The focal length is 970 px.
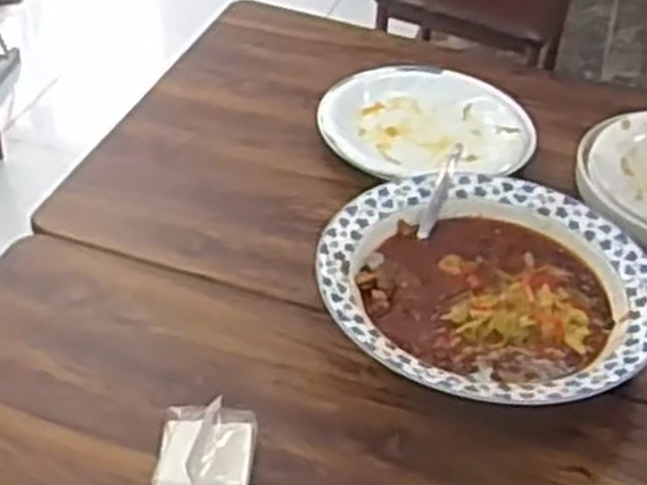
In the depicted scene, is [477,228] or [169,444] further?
[477,228]

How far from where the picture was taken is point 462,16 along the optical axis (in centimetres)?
250.1

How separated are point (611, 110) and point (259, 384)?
0.806m

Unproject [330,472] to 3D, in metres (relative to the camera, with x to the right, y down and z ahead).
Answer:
(0.007, 0.228, 0.952)

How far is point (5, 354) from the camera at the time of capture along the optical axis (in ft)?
3.371

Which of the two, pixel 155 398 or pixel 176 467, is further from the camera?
pixel 155 398

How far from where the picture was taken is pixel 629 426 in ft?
3.274

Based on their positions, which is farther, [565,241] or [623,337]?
[565,241]

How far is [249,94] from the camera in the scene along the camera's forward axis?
1.439 meters

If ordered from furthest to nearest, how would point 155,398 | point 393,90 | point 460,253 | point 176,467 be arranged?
1. point 393,90
2. point 460,253
3. point 155,398
4. point 176,467

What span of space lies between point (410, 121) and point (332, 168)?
158 millimetres

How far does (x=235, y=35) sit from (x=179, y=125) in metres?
0.304

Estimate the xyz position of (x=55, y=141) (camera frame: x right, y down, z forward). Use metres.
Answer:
(-0.703, -0.264, 2.596)

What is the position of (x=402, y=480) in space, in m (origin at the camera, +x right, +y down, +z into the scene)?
(0.079, 0.238, 0.957)

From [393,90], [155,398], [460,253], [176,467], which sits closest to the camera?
[176,467]

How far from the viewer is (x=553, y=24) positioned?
2.491 metres

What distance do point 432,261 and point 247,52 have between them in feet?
1.952

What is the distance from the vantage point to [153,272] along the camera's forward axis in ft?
3.797

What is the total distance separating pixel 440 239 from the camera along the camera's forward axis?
1.178 meters

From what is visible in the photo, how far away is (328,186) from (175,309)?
28.3cm

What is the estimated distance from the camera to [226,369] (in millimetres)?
1055

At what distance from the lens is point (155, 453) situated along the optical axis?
0.940 metres

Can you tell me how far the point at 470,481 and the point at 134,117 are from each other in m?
0.752
